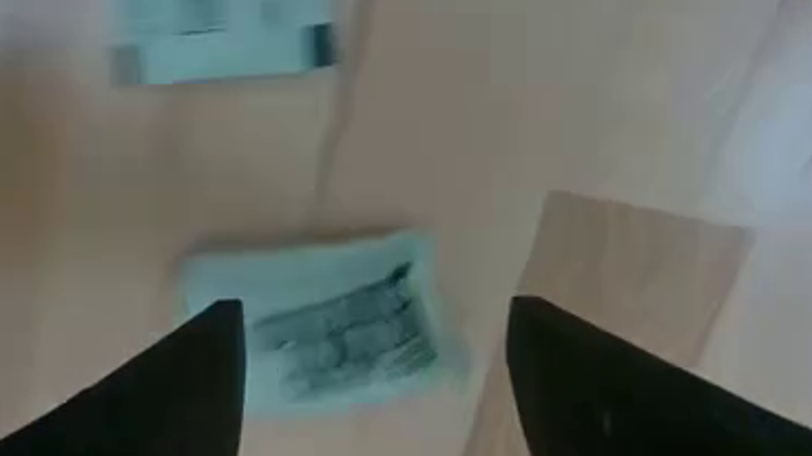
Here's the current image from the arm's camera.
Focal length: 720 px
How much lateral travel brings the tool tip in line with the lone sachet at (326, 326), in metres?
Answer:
For the lone sachet at (326, 326): 0.01 meters to the left.
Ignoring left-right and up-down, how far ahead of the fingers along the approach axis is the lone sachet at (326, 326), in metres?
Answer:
Still 0.02 meters.
